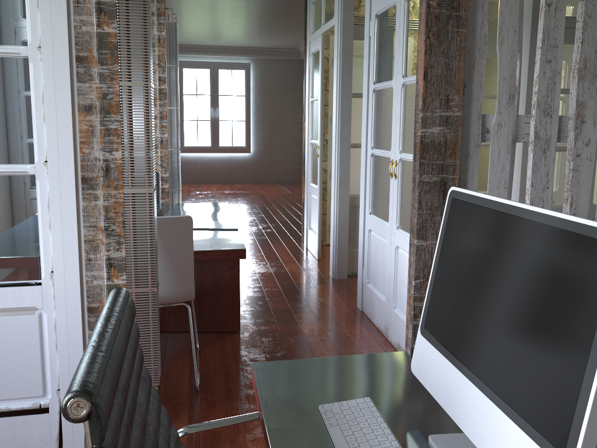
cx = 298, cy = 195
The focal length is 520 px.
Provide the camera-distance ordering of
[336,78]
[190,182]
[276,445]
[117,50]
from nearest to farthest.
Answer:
[276,445] → [117,50] → [336,78] → [190,182]

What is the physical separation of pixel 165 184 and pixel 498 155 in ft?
11.7

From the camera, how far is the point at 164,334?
3.31 metres

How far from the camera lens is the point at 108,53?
1909 mm

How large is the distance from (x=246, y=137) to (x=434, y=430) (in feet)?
35.3

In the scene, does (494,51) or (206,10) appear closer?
(494,51)

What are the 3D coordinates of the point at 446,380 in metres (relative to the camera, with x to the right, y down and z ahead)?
(0.29, 0.36, 0.99)

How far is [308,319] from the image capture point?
3584 millimetres

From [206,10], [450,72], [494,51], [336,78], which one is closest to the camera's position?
[450,72]

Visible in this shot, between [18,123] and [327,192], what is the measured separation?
4.04 m

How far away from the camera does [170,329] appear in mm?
3341

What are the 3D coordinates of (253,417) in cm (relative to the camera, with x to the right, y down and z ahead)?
(-10, 51, 119)

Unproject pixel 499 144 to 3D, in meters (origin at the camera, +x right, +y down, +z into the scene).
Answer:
(0.86, -0.22, 2.21)

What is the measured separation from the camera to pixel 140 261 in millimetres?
2015

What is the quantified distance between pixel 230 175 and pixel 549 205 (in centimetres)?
981

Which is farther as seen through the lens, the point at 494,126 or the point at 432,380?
the point at 494,126

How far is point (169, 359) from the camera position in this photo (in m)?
2.96

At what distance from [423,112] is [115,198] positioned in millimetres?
1260

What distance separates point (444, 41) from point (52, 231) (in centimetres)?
170

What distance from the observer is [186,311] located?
333 cm

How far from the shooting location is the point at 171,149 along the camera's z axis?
197 inches

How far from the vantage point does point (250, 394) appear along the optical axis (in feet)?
8.51

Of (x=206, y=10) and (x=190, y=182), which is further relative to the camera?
(x=190, y=182)
